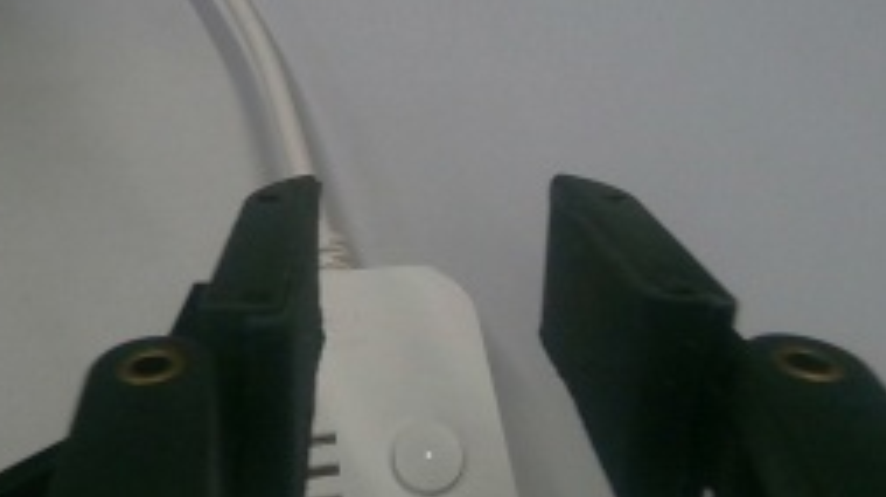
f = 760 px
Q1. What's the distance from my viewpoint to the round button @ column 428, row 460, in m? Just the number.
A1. 0.155

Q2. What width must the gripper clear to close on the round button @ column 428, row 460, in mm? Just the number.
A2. 14

